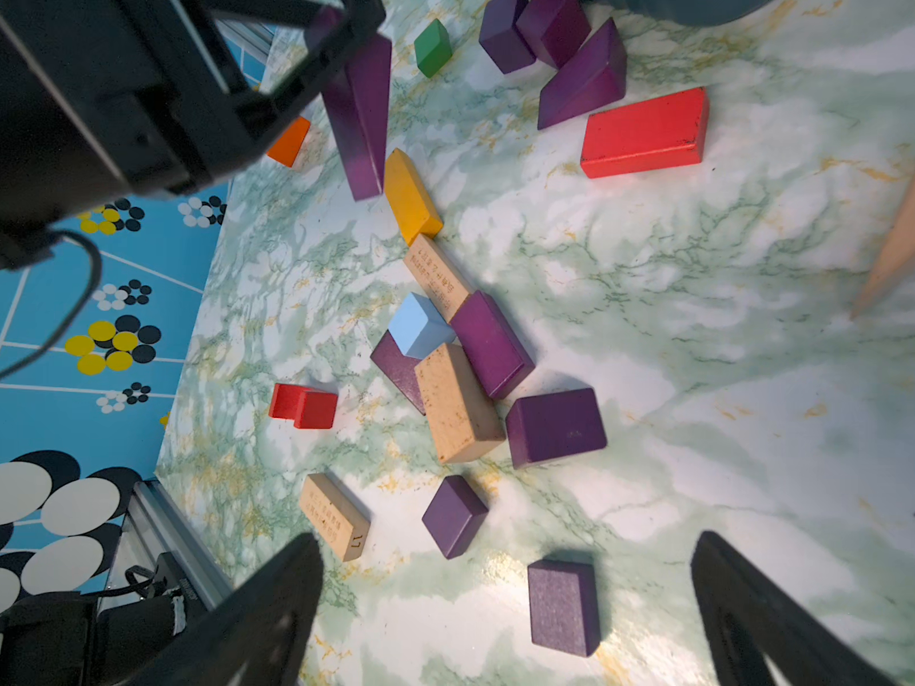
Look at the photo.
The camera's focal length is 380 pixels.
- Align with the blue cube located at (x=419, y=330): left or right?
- left
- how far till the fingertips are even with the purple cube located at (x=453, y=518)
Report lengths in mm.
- 88 mm
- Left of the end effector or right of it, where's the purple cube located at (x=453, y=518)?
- left
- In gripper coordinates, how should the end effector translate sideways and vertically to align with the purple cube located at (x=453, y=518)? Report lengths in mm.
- left: 25 mm, down: 94 mm
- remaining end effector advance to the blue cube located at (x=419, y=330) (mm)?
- 153 mm
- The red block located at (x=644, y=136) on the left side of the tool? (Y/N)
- N
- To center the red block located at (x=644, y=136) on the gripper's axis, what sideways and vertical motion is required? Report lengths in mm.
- right: 73 mm, up: 85 mm
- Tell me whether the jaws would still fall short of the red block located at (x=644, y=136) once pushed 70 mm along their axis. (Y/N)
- Y
